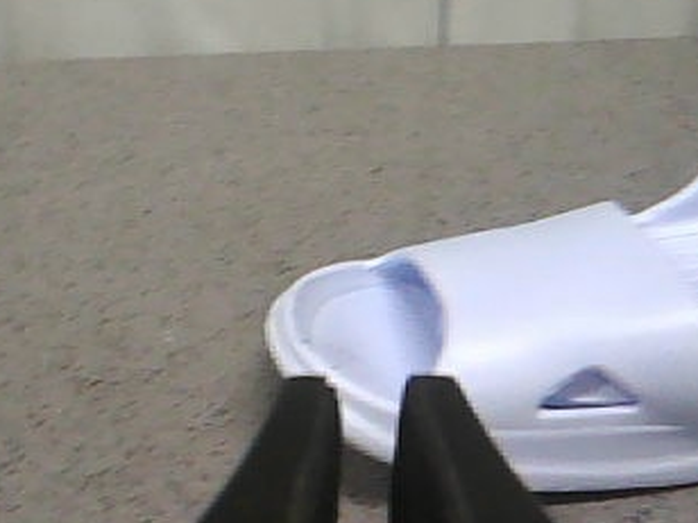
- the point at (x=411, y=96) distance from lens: 59.6 cm
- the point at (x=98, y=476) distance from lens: 33.6 cm
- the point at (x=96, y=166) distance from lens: 50.3 cm
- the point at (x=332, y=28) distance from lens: 64.7 cm
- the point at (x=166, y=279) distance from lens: 42.8 cm
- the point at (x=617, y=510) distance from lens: 33.9 cm
